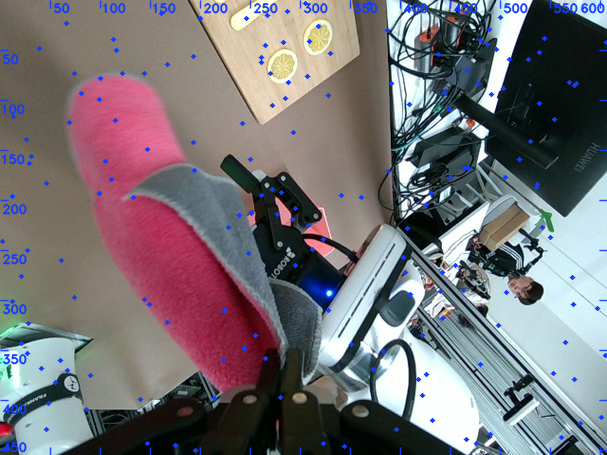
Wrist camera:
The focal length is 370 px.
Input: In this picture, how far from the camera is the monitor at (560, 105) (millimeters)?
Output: 868
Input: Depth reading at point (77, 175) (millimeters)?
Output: 584
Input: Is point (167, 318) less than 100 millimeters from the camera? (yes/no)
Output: No.
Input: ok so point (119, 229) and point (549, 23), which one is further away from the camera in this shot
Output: point (549, 23)
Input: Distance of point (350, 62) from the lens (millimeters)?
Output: 740
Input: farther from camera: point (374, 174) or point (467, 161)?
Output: point (467, 161)
